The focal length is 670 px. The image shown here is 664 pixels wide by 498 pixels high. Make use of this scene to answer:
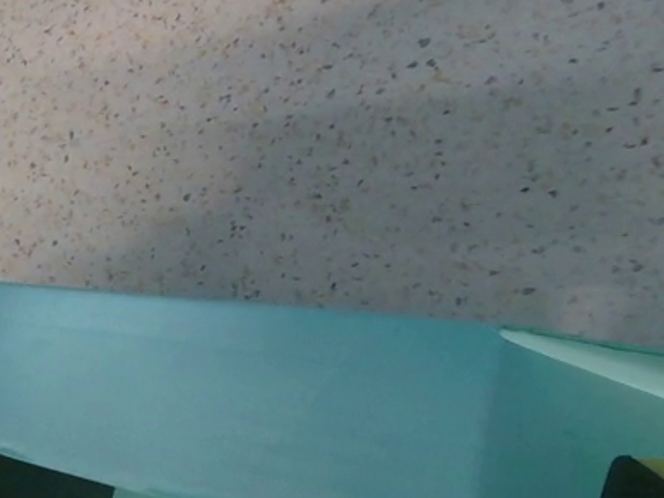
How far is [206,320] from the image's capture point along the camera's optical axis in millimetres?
132

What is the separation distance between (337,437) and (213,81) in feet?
0.662

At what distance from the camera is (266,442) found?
11.6 centimetres

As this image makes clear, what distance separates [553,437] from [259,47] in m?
0.209

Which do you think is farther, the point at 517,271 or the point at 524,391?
the point at 517,271

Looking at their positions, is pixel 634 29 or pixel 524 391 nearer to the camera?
pixel 524 391

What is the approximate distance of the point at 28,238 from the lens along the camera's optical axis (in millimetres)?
305

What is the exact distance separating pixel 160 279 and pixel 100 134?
0.081 meters

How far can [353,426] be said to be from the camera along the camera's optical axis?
11.0 cm

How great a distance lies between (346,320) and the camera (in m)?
0.119

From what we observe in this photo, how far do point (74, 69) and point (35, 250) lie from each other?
90mm

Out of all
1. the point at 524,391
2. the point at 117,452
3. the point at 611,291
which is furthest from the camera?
the point at 611,291

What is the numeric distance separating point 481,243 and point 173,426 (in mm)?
126

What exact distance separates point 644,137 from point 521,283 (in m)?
0.056

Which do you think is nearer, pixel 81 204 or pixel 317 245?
pixel 317 245

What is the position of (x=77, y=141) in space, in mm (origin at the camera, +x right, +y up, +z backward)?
(-119, 50, -304)

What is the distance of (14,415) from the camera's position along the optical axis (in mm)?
144

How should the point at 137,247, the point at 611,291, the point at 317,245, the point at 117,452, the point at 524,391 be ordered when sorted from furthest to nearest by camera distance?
the point at 137,247, the point at 317,245, the point at 611,291, the point at 117,452, the point at 524,391

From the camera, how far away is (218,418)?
0.399ft

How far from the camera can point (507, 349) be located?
0.107m

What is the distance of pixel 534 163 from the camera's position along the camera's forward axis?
0.216m

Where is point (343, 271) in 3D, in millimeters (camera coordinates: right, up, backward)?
(3, -8, -236)

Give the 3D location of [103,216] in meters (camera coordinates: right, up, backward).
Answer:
(-0.101, 0.014, -0.288)
